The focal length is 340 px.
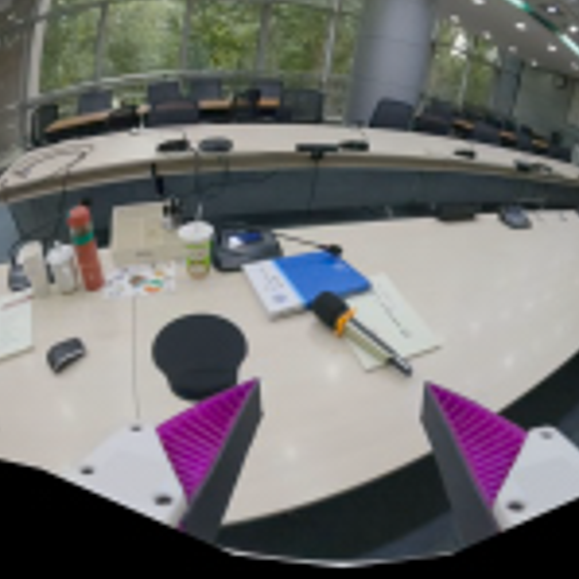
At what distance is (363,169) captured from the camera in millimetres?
2493

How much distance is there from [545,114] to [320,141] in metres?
8.814

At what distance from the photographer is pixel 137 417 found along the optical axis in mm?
560

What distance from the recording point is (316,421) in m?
0.593

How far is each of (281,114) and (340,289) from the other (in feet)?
9.833

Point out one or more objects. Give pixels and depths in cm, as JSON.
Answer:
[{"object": "small dark mouse", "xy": [68, 355], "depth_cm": 61.3}, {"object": "cup", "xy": [192, 246], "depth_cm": 82.9}, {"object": "pale table", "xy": [491, 312], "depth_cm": 86.6}]

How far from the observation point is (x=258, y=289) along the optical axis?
2.787ft

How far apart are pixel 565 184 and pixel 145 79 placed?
20.684ft

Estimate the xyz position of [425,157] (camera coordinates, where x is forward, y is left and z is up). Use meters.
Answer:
(2.289, -1.011, 0.999)

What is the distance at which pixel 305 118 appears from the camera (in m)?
3.231

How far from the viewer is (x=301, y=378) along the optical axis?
0.672m

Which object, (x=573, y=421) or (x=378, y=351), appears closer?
(x=378, y=351)

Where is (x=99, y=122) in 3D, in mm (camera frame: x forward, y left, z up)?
(2996, 2219, 1753)

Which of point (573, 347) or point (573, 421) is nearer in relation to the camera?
point (573, 347)

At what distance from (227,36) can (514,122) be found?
754.6cm

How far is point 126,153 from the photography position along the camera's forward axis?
1.808 meters

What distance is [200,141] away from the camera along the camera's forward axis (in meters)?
1.886

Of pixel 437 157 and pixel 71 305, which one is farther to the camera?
pixel 437 157
